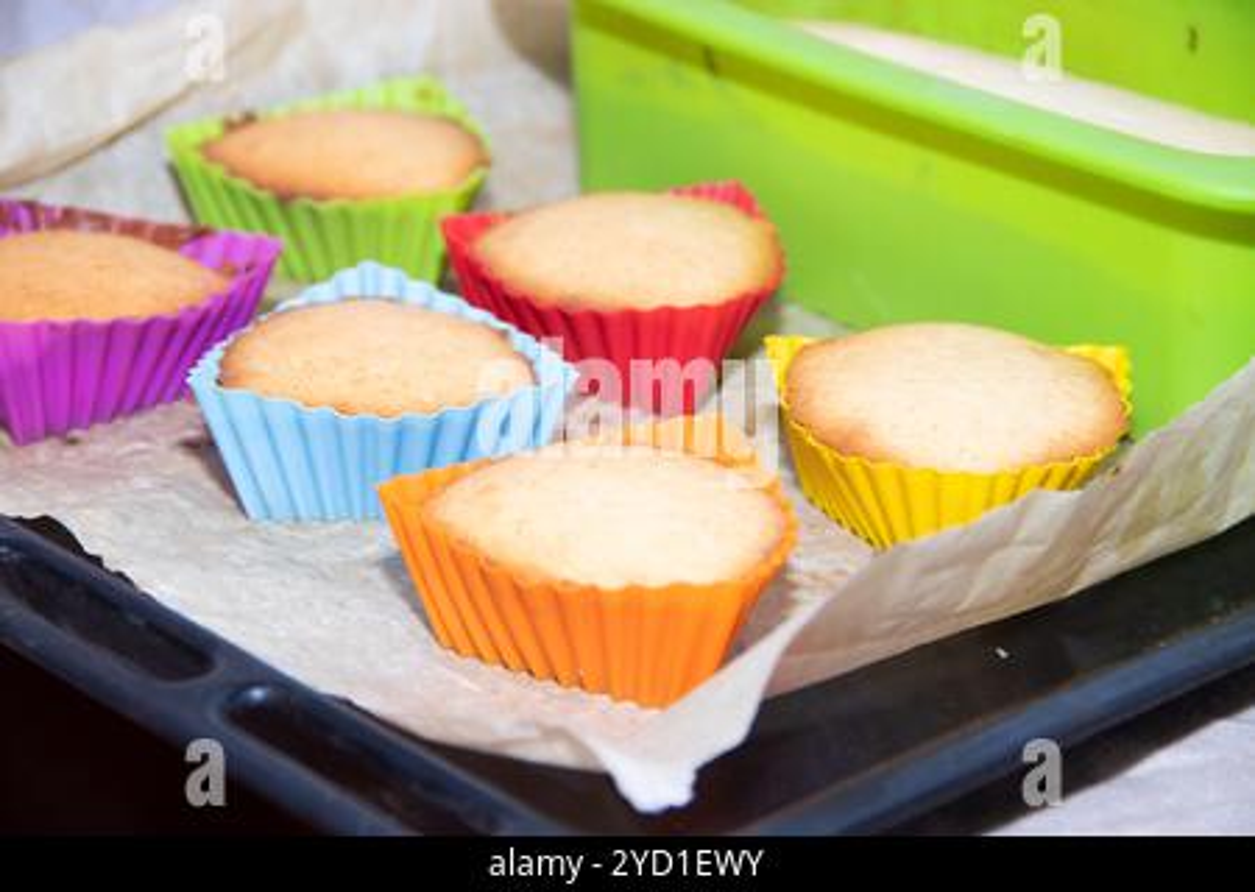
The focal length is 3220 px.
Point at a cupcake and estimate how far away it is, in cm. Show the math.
Position in the image: (595, 558)
Opposite edges: (405, 558), (785, 558)
Apparent span = 785 - 405 = 380 px
Actual span: about 6.5 cm
Distance from the camera = focal length * actual span / apparent span = 3220 * 6.5 / 380 = 55.1 cm
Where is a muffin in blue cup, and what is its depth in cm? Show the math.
Position in the image: (369, 394)
Opposite edges: (207, 422), (567, 363)
Apparent span = sqrt((567 - 207)^2 + (422 - 363)^2) = 365 px
Actual span: about 6.9 cm
Distance from the camera = focal length * actual span / apparent span = 3220 * 6.9 / 365 = 60.9 cm
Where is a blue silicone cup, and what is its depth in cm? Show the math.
Position in the image: (366, 444)
Opposite edges: (221, 452), (575, 372)
Apparent span = sqrt((575 - 221)^2 + (452 - 372)^2) = 363 px
Actual span: about 6.9 cm
Distance from the camera = focal length * actual span / apparent span = 3220 * 6.9 / 363 = 61.2 cm
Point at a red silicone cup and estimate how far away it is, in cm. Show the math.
Position in the image: (620, 333)
Opposite edges: (458, 285), (732, 347)
Apparent span = sqrt((732 - 458)^2 + (347 - 285)^2) = 281 px
Actual span: about 5.7 cm
Distance from the camera = focal length * actual span / apparent span = 3220 * 5.7 / 281 = 65.3 cm
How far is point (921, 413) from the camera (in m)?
0.604
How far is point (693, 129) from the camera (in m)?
0.720
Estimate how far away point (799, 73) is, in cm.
67.0
